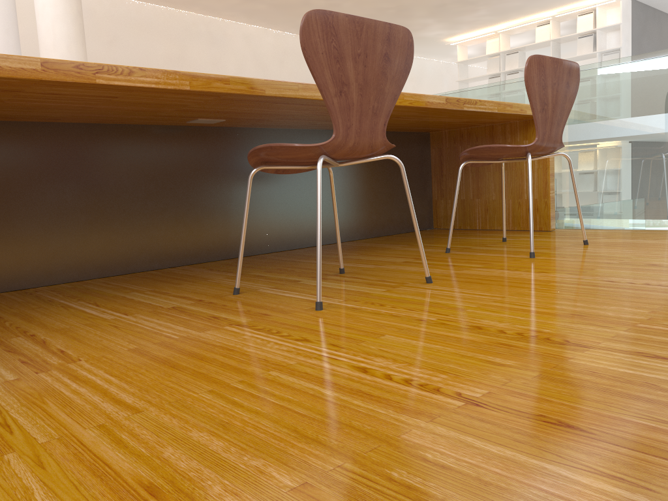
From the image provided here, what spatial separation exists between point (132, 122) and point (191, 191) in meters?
0.36

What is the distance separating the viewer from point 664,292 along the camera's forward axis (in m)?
1.33

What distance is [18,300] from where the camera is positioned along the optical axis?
5.70 feet

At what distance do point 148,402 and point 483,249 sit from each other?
1734mm

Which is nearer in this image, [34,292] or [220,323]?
[220,323]

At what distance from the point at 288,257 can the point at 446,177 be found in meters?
1.27

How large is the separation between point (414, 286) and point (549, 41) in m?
8.83

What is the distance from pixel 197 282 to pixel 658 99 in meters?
2.15

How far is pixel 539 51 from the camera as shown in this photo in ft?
38.6

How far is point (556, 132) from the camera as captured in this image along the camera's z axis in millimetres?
2134

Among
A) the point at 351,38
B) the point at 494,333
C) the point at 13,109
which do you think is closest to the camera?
the point at 494,333

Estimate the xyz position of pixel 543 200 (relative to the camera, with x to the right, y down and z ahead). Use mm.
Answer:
(1039, -247, 2865)

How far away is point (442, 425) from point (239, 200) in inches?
76.2

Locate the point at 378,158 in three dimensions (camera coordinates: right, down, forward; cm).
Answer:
(12, -25, 156)

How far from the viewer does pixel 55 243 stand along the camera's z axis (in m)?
2.00

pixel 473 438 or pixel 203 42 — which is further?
pixel 203 42

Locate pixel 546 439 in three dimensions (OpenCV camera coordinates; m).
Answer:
(0.23, 0.21, 0.63)

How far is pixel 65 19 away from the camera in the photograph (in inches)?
219

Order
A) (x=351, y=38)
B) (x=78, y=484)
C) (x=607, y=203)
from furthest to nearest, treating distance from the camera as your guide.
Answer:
(x=607, y=203) → (x=351, y=38) → (x=78, y=484)

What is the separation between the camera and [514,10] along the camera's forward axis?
8721 millimetres

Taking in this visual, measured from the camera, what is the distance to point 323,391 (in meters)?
0.82

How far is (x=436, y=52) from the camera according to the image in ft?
37.1

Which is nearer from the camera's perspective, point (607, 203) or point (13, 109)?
point (13, 109)
